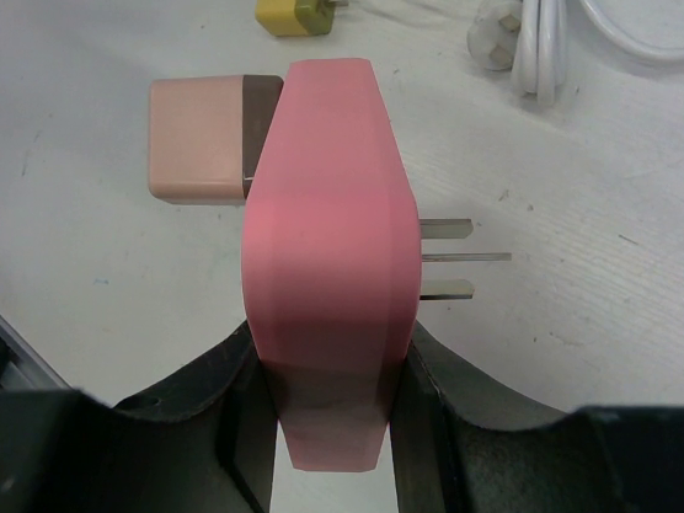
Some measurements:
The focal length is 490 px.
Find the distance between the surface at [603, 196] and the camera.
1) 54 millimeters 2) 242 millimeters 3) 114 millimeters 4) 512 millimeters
2

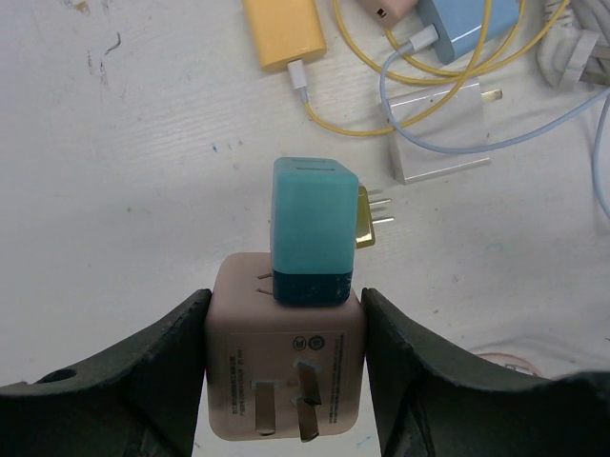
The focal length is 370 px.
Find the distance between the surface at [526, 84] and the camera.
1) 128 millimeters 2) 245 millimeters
2

